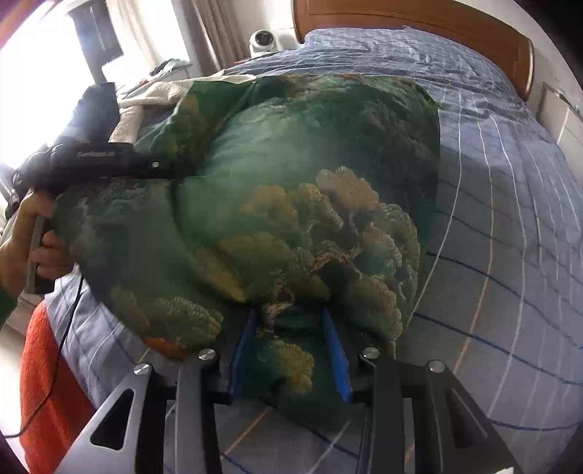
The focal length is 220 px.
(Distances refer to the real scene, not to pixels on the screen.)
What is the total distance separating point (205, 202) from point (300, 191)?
0.160 feet

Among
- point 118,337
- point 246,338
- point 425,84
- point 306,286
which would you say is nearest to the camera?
point 246,338

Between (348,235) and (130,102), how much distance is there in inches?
26.09

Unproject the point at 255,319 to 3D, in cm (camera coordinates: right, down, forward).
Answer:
(-1.6, 3.3, 10.7)

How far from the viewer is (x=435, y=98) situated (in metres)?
0.351

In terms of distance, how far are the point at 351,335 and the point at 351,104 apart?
147 millimetres

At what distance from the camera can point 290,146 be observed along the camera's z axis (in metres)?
0.114

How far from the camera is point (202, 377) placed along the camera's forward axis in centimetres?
6.2

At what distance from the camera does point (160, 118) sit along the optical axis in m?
0.422

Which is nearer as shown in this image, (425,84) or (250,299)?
(250,299)

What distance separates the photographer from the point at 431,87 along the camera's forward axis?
39.9 centimetres

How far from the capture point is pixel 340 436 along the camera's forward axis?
85mm

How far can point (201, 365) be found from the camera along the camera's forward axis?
0.067m

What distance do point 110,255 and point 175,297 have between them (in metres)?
0.044

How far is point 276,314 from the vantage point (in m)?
0.109

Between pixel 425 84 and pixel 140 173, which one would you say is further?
pixel 425 84

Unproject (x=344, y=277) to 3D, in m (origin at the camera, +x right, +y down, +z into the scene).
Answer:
(0.028, 0.012, 0.109)
